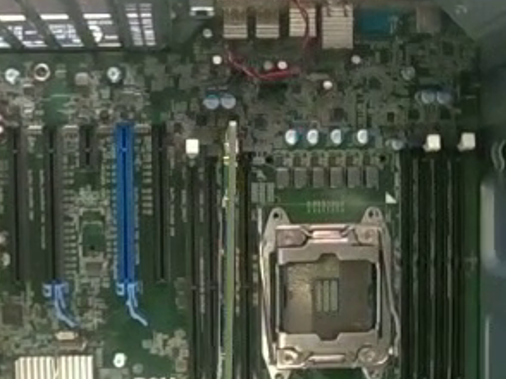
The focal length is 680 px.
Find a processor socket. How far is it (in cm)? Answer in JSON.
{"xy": [327, 290], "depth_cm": 39.6}
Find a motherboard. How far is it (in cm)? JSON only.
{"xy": [210, 243], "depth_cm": 39.4}
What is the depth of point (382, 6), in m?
0.372
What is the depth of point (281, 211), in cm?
39.6
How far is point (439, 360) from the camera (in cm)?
39.9
